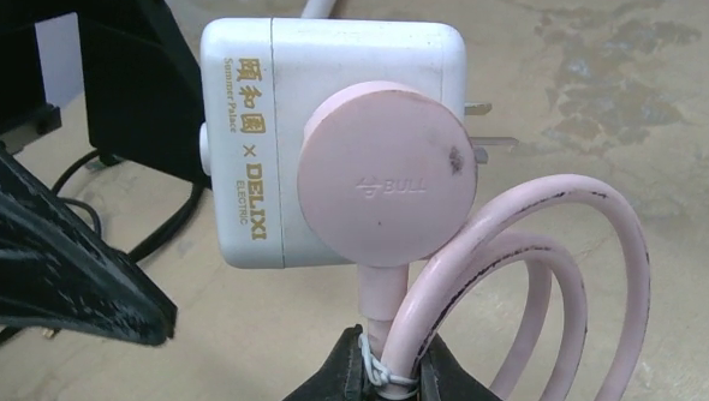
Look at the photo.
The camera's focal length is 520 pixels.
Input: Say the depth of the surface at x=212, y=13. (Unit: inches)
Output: Around 14.7 in
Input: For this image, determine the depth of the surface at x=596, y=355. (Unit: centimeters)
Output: Around 26.2 cm
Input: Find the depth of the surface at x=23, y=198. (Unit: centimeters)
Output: Around 12.5 cm
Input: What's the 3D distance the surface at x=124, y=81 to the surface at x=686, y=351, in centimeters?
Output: Around 28.3 cm
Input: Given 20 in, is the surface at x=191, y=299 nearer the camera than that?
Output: Yes
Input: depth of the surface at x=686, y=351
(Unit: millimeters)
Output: Around 247 mm
